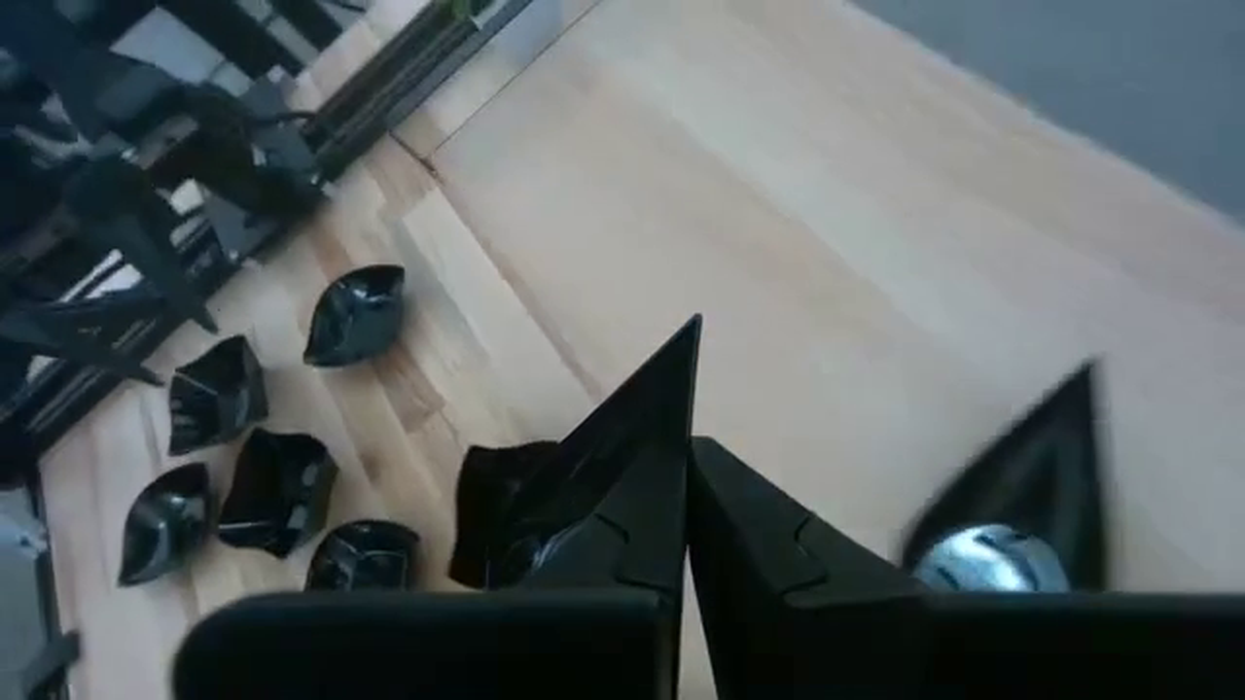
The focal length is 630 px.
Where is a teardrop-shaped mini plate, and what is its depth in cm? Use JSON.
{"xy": [360, 308], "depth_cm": 49.6}
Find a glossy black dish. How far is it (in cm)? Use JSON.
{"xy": [275, 512], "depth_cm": 46.0}
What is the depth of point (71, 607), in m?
0.545
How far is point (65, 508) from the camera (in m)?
0.594
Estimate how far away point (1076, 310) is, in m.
0.205
